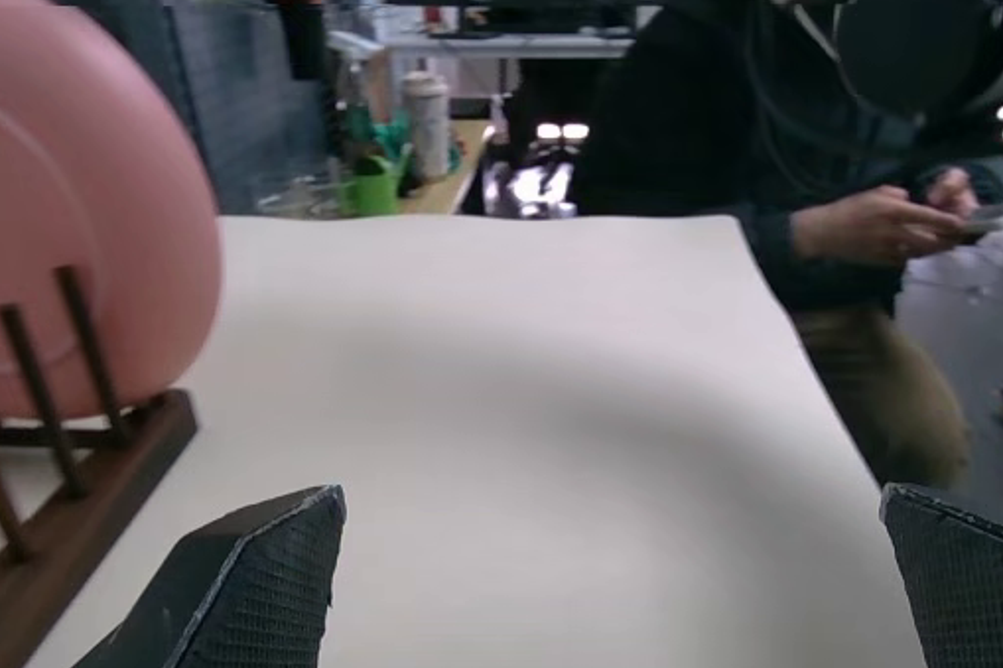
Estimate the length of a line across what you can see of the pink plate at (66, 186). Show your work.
Actual span ≈ 15.3 cm
Opposite edges: (66, 8), (66, 416)
Span in pixels = 416 − 8 = 408 px
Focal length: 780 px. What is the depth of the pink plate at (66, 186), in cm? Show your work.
Depth = focal length × actual span / span in pixels = 780 × 15.3 / 408 = 29.2 cm
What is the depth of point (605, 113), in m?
0.925
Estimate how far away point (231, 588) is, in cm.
7.1
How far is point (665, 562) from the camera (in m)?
0.283
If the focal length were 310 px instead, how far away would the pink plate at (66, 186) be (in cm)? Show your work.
Depth = focal length × actual span / span in pixels = 310 × 15.3 / 408 = 11.6 cm
